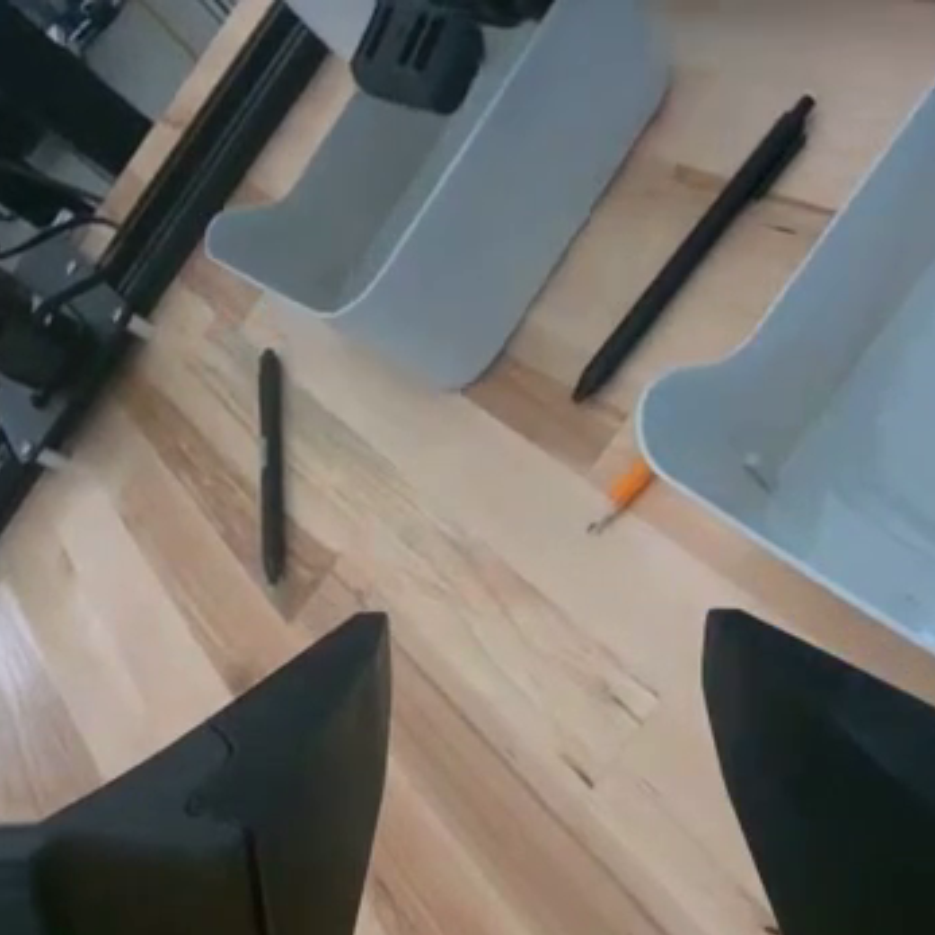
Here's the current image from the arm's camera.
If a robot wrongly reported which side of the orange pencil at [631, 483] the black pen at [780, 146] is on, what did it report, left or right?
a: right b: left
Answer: b
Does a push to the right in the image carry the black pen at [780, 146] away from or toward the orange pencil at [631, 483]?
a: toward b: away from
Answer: b
